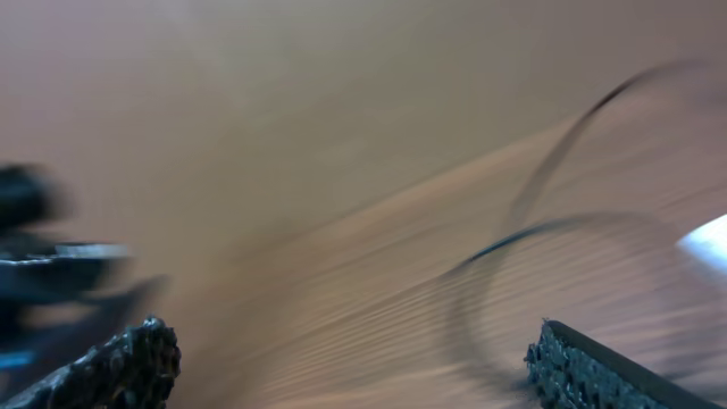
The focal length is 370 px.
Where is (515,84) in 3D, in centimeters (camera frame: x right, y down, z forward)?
(23.1, -17.6, 54.6)

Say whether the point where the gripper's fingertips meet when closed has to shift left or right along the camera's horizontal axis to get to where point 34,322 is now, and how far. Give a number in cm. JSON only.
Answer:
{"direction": "left", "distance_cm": 28.2}

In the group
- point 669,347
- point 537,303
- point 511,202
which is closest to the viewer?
point 669,347

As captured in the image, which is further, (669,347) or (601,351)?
(669,347)

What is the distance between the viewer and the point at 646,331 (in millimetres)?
247

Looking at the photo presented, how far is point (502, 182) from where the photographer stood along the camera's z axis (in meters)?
0.498

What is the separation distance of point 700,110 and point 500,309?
329mm

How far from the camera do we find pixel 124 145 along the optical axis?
2.367 feet

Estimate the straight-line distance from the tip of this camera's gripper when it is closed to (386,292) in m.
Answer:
0.347

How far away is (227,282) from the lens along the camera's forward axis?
72.7 cm

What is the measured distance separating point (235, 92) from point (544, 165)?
1.641ft

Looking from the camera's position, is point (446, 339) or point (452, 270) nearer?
point (446, 339)

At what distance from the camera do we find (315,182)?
0.684 metres

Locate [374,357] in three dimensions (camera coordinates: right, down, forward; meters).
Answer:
(0.014, 0.150, 0.358)

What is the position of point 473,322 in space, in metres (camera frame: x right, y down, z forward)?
(0.102, 0.107, 0.331)

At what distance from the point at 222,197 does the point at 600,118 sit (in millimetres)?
658

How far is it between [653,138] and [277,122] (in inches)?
20.93

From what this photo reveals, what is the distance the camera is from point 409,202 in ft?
1.961

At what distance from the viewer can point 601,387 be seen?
7.1cm

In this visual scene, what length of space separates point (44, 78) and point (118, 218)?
302 mm

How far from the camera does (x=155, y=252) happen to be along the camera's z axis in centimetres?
84.1

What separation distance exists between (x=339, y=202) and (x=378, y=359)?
37.8 centimetres

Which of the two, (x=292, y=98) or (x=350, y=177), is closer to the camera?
(x=292, y=98)

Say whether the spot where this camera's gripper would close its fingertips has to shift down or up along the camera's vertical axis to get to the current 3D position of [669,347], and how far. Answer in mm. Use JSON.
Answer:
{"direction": "down", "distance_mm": 57}

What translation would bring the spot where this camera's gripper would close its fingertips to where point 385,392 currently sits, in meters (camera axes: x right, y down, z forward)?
(0.022, 0.129, 0.222)

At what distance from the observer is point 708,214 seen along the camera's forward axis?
295 mm

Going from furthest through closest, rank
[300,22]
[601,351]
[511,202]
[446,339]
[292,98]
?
[292,98]
[300,22]
[511,202]
[446,339]
[601,351]
